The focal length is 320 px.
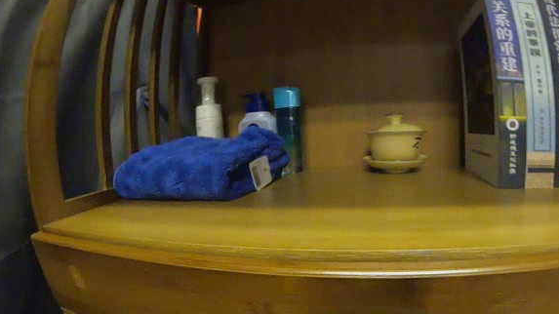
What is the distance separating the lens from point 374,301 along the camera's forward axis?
128 millimetres

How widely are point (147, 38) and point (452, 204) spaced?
0.532m

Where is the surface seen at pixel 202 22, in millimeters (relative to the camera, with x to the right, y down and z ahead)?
(-169, -314, 589)

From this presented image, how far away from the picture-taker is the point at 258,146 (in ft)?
1.246

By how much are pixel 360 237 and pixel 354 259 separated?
0.026 m

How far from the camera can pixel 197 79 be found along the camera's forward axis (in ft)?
1.899

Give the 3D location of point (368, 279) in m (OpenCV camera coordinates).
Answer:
(0.038, 0.062, 0.128)

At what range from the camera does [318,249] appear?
154mm

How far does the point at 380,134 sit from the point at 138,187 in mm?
305

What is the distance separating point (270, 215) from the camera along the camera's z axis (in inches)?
9.15

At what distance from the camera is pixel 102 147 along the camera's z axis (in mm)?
344

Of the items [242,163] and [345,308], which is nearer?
[345,308]

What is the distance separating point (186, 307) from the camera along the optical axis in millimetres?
164

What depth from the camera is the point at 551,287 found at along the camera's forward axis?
9.9 centimetres

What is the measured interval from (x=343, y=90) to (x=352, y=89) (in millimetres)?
15

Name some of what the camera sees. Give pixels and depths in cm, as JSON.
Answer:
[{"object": "flat wooden countertop", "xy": [359, 223], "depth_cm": 19.1}, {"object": "white pump bottle", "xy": [209, 109], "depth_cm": 55.0}, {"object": "saucer", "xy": [394, 168], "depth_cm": 39.9}, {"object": "brown wooden cabinet", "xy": [154, 296], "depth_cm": 17.2}, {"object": "blue-capped pale bottle", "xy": [257, 115], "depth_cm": 51.1}, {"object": "folded blue towel", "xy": [200, 169], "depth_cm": 30.3}]

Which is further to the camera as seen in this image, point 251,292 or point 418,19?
point 418,19

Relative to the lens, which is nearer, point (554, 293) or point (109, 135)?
point (554, 293)
